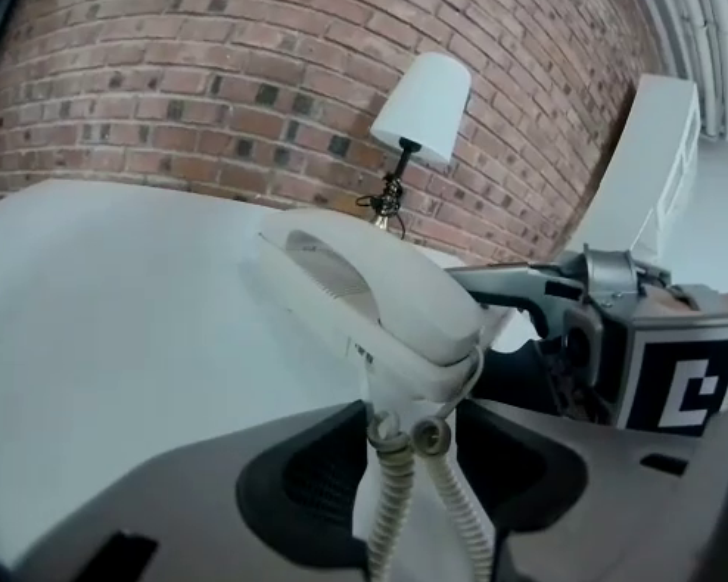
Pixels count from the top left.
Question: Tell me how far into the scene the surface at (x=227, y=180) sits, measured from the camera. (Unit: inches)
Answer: Approximately 16.9 in.

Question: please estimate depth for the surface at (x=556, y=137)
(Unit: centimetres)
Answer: Approximately 47.5 cm.

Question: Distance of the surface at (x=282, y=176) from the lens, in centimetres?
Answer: Approximately 45.1 cm.

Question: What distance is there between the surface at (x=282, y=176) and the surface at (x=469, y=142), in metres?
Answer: Approximately 0.464 m.

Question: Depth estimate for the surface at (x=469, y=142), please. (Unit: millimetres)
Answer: Approximately 471 mm.

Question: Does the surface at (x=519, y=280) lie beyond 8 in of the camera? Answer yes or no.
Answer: No.

